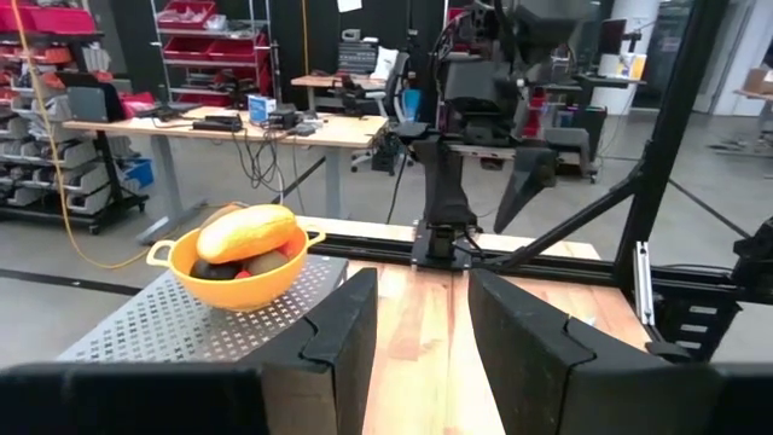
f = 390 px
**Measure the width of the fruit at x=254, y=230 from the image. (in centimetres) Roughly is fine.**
I'd say 5 centimetres.

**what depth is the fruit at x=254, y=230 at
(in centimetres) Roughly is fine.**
42 centimetres from the camera.

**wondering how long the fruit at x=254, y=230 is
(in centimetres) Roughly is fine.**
Approximately 11 centimetres.

